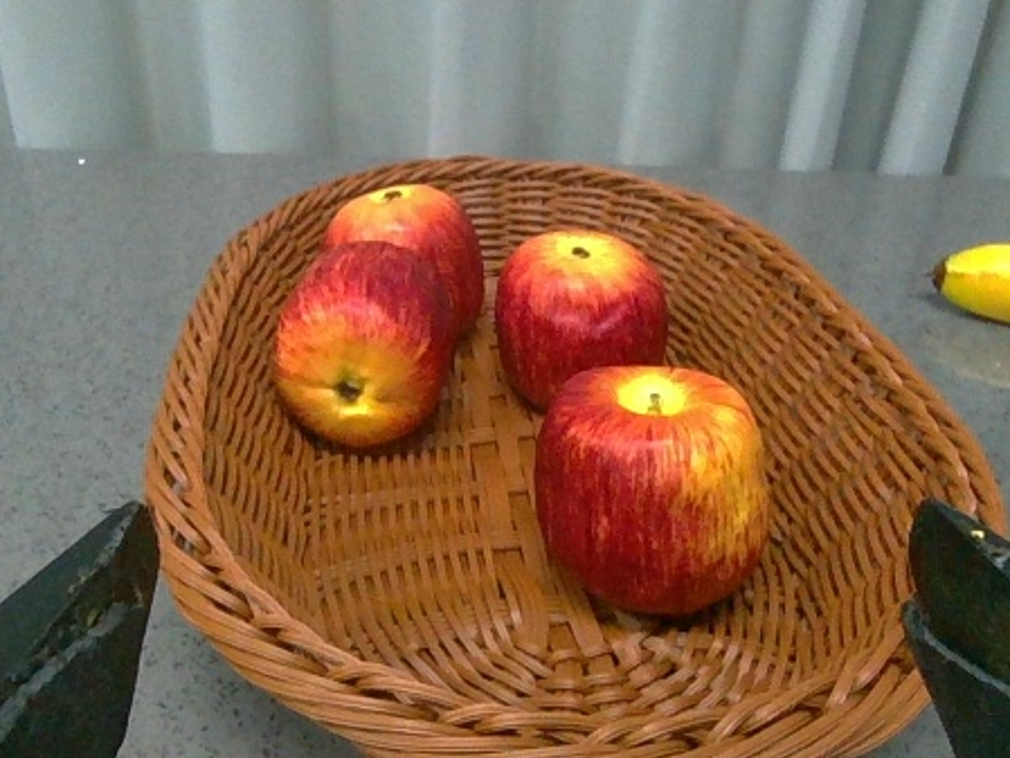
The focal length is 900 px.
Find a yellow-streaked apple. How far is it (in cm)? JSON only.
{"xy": [651, 489], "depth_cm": 23.6}
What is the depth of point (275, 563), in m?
0.261
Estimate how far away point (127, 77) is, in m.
0.685
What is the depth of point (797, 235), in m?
0.558
